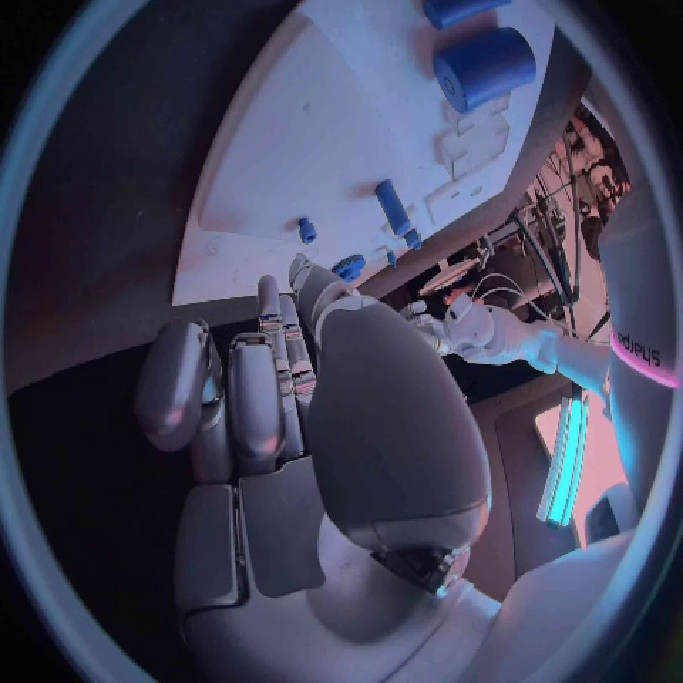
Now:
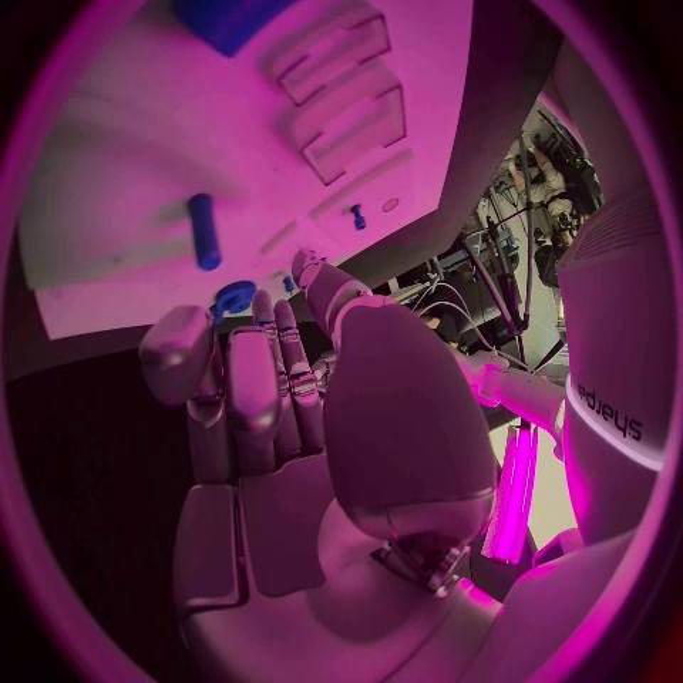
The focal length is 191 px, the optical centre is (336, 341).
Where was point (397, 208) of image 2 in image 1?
[480, 193]
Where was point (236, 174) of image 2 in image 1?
[401, 167]
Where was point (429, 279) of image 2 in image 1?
[478, 255]
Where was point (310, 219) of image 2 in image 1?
[424, 203]
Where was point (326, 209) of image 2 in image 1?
[437, 196]
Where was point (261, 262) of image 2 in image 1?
[376, 238]
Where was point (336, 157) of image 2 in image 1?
[466, 164]
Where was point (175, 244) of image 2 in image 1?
[336, 214]
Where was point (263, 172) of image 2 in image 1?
[415, 168]
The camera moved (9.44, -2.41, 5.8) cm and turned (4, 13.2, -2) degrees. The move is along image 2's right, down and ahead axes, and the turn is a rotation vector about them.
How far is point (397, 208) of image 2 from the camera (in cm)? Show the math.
Same point in image 1: (480, 193)
Lens distortion: too large to triangulate
Estimated depth ≈ 22.0 cm
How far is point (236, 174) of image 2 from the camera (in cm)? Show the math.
Same point in image 1: (401, 167)
Lens distortion: too large to triangulate
Estimated depth ≈ 9.9 cm
